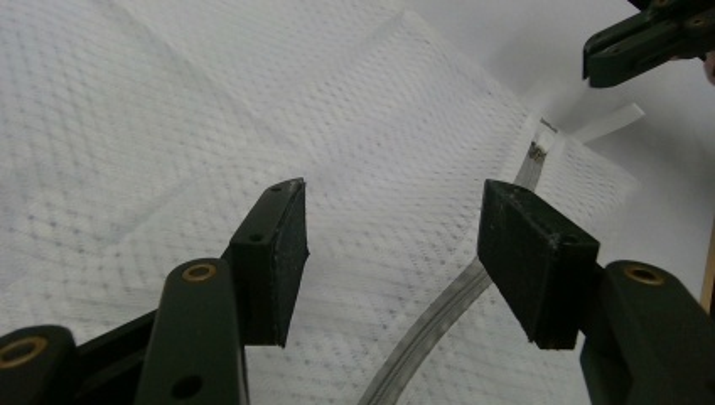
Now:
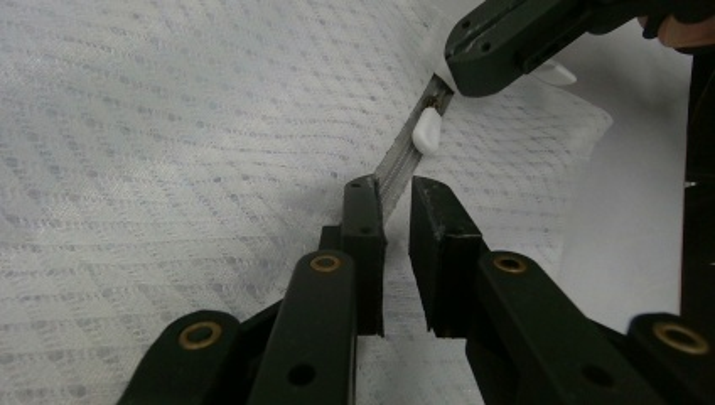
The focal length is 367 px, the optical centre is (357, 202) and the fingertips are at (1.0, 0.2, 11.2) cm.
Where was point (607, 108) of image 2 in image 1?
[639, 176]
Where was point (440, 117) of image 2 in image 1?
[540, 167]
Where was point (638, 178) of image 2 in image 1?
[671, 233]
